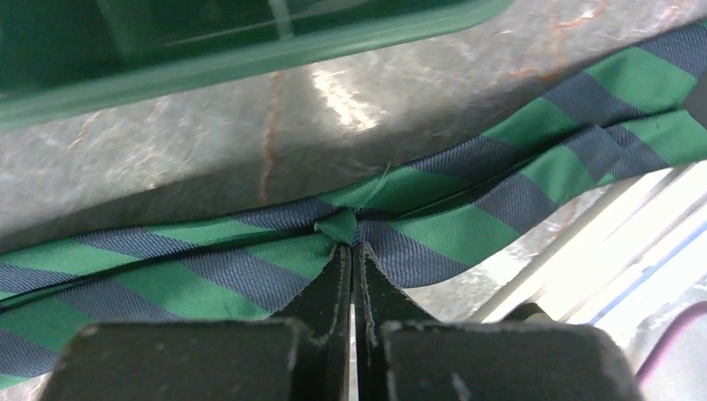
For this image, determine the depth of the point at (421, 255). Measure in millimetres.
About 171 mm
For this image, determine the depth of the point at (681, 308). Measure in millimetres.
About 252 mm
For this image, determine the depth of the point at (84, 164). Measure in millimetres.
About 159 mm
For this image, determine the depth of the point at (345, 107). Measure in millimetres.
About 170 mm
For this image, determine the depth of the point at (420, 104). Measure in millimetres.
About 175 mm
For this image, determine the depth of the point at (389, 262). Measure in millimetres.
About 169 mm
